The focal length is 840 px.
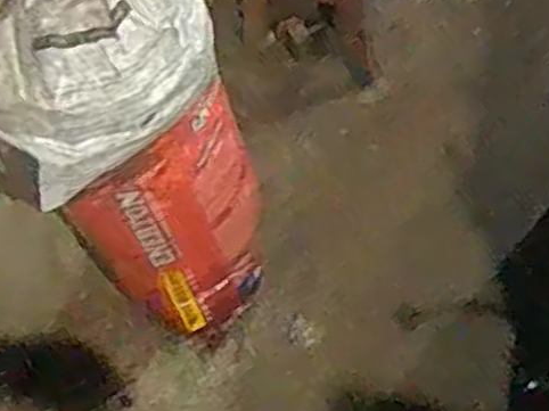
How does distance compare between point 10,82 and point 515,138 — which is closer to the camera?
point 10,82

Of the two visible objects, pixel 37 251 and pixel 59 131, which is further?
pixel 37 251

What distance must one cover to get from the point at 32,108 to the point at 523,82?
1200mm

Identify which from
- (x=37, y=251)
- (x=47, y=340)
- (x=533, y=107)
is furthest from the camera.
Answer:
(x=533, y=107)

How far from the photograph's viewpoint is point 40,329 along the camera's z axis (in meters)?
1.613

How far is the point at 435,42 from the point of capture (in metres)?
2.009

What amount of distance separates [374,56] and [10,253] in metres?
1.036

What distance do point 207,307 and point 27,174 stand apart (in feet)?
1.675

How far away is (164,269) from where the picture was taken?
1552 mm

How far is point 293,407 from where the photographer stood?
1687mm

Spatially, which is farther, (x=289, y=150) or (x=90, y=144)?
(x=289, y=150)

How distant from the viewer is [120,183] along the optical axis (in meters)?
1.379

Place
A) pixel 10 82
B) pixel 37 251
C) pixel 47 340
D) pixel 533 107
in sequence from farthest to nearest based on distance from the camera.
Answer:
pixel 533 107 > pixel 47 340 > pixel 37 251 > pixel 10 82

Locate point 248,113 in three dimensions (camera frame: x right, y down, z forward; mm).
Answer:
(-62, -229, 2087)

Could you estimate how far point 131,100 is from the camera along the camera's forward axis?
1.214 m

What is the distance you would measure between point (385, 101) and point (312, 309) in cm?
53.9

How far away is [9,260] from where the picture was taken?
144.4 cm

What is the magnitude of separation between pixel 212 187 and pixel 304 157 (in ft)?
2.138

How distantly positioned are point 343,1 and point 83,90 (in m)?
1.058

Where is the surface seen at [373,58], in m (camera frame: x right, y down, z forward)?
(0.244, -0.364, 2.063)

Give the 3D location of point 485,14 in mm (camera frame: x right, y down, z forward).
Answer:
(506, -459, 1978)

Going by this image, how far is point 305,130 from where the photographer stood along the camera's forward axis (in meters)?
2.061

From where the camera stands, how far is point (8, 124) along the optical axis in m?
1.170
